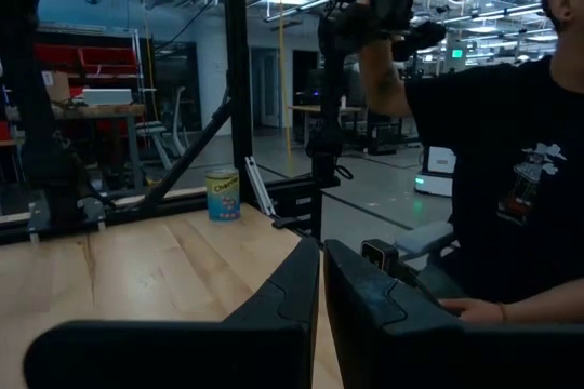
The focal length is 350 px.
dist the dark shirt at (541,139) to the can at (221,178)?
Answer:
approx. 53.7cm
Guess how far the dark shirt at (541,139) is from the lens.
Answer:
approx. 51.1cm
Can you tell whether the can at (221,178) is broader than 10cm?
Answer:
no
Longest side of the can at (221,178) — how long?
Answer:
approx. 10.2cm
